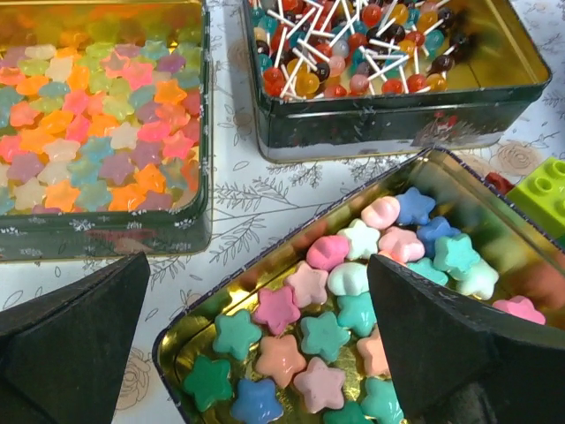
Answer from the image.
1. delta depth point (295, 387) vs point (27, 306)?
1: 9.0 centimetres
2: 4.2 centimetres
1
2. between point (390, 278) and point (349, 106) which is further from camera
1: point (390, 278)
2: point (349, 106)
2
3. Which is nearest the camera out of point (85, 109) and point (326, 228)?
1: point (326, 228)
2: point (85, 109)
1
4. Need depth of point (255, 22) from the camera.
1: 61.4 centimetres
2: 28.6 centimetres
2
